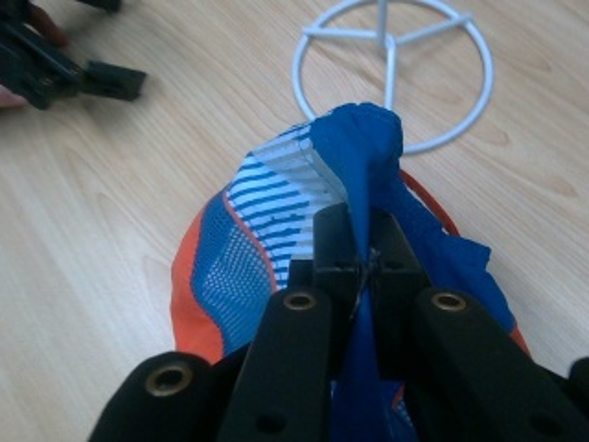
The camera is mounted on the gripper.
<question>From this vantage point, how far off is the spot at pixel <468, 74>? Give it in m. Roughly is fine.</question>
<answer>0.27 m or so.</answer>
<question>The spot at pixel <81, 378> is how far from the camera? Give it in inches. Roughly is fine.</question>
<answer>Estimated at 9 in.</answer>
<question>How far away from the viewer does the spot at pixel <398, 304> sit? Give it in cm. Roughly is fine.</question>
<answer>Its depth is about 8 cm.</answer>
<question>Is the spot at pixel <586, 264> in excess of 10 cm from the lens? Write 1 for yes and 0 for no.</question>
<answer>1</answer>
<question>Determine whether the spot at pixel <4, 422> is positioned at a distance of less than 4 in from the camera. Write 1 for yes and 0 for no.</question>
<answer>0</answer>
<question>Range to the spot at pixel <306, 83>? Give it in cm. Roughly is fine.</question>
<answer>Approximately 29 cm.</answer>
